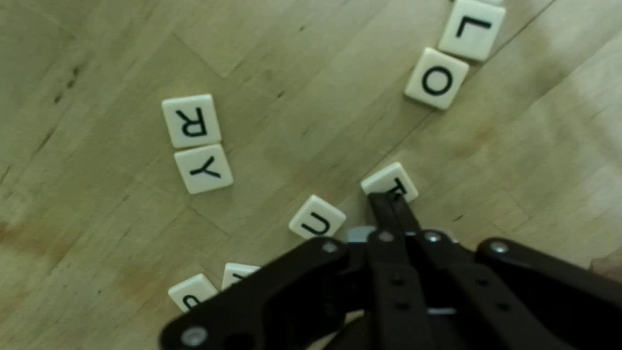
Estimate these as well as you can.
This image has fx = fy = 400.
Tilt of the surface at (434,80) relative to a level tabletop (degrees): 2
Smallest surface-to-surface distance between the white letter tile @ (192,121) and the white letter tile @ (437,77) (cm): 7.2
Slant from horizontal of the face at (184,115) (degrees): 2
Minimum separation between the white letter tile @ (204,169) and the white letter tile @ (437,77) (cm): 7.4
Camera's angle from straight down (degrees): 25
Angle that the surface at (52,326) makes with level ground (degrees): 0
